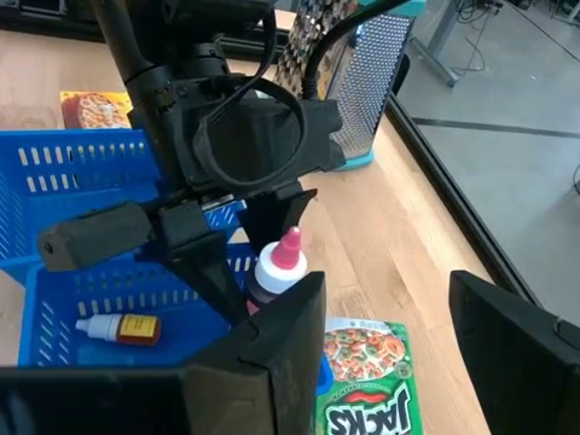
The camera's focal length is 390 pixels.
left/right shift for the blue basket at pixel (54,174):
left: 23.8cm
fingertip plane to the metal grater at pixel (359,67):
30.8cm
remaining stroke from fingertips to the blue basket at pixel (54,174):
19.4cm
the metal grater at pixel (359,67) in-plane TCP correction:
left: 0.2cm, up: 6.1cm
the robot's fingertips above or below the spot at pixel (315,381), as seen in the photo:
above
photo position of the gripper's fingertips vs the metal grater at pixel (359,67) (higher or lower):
lower
